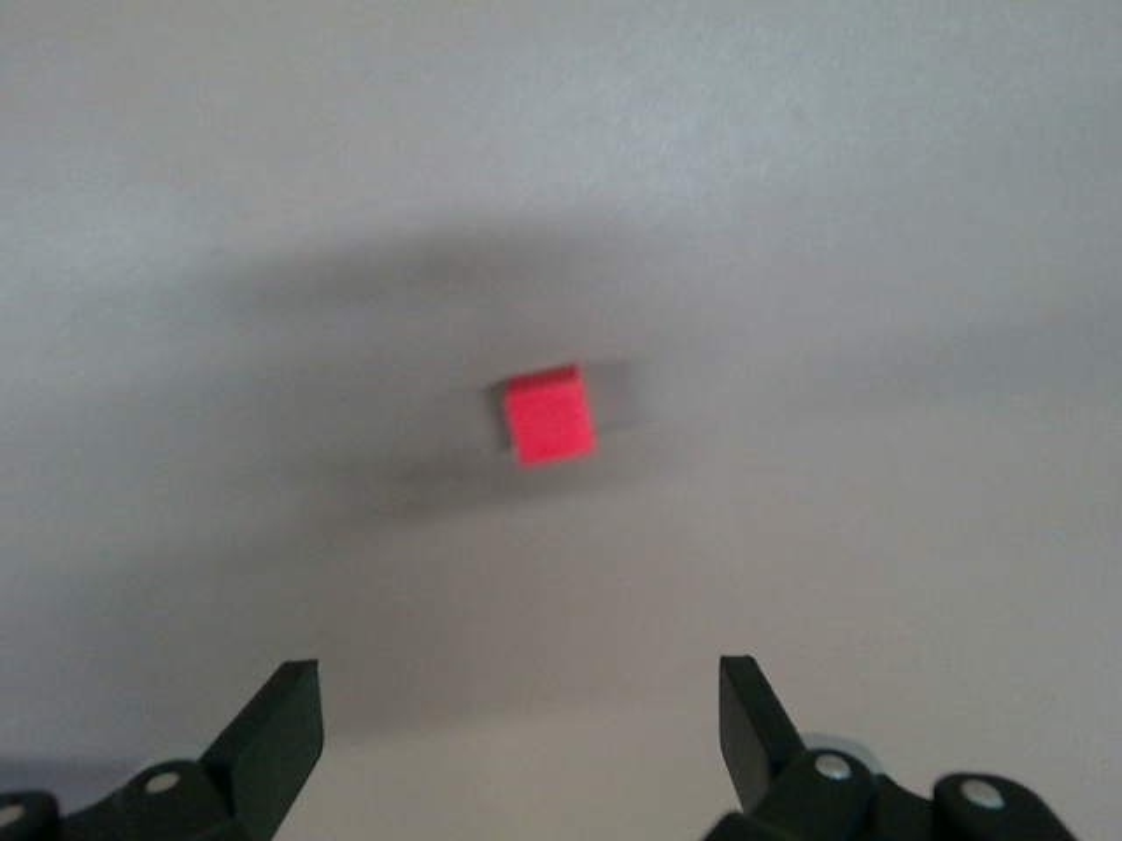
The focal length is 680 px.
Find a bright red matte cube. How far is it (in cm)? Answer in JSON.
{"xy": [544, 403], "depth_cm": 31.5}
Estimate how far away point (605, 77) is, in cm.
29.1
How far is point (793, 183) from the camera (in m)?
0.30
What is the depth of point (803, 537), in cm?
36.4
